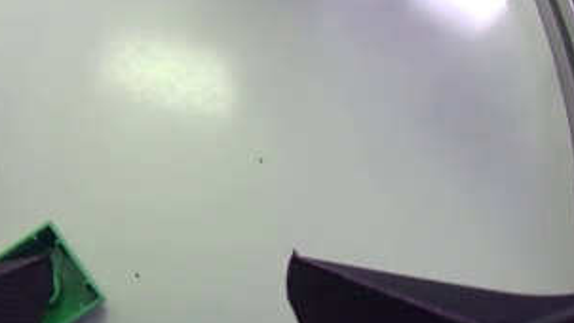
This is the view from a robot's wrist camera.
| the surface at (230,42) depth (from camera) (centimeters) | 19.6 |
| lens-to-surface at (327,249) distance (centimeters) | 17.6 |
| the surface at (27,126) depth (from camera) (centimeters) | 14.8 |
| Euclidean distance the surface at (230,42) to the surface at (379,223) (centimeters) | 10.6 |
